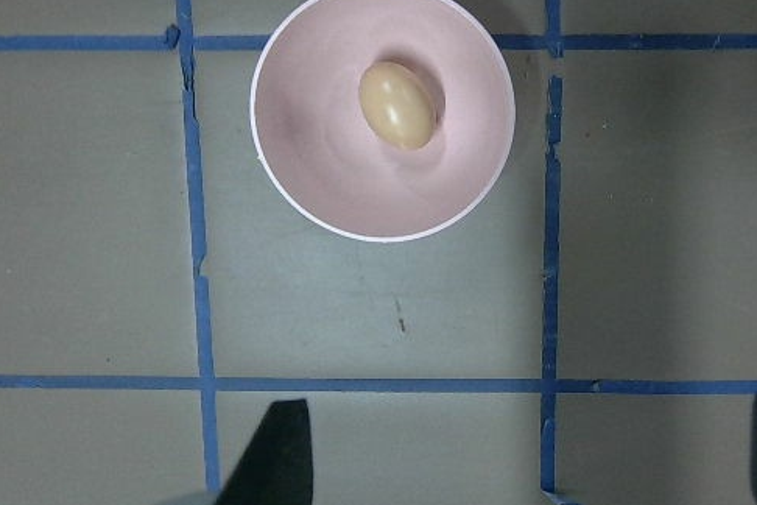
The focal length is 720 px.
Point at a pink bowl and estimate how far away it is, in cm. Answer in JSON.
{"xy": [360, 186], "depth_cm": 46.2}
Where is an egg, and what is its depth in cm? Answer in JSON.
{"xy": [397, 106], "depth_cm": 43.2}
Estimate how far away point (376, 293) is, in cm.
49.8
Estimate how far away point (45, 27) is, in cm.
46.9
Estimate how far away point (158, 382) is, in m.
0.512
